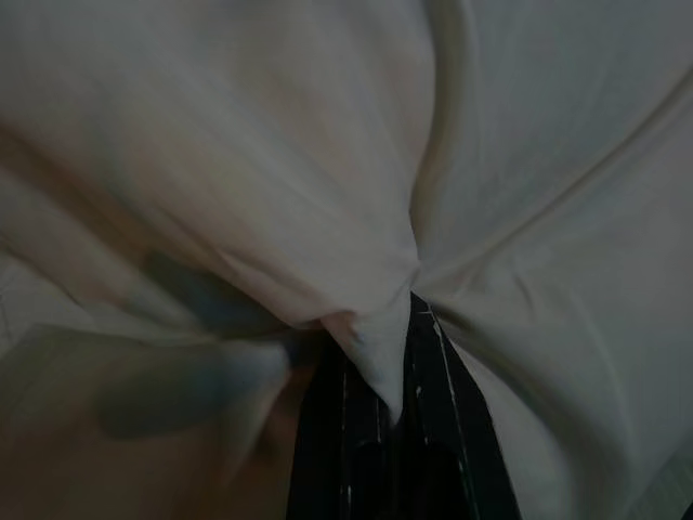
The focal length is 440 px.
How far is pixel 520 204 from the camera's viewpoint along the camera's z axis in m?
0.101

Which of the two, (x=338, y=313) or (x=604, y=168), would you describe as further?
(x=604, y=168)

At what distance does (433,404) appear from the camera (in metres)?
0.069

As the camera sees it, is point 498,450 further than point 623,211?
No

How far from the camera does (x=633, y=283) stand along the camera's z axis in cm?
10.7

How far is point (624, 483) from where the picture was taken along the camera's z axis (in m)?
0.100

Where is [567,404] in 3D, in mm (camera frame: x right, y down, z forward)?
(49, 32, 98)

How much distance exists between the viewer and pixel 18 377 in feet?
0.315

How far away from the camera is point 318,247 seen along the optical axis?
2.79 inches

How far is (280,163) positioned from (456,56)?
0.043 m

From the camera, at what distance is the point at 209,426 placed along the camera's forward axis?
0.293 feet

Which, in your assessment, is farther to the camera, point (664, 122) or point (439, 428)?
point (664, 122)

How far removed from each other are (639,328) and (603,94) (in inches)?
2.18

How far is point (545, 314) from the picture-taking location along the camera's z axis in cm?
10.1

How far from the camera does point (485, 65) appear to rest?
87 mm

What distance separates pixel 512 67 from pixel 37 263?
0.109 meters

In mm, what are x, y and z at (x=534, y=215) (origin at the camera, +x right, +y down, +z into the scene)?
(43, -11, 102)

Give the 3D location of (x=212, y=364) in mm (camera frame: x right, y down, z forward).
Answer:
(-28, 21, 89)

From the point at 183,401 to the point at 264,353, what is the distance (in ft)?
0.074

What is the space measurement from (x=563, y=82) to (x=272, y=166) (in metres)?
0.067

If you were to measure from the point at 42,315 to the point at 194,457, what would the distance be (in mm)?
47
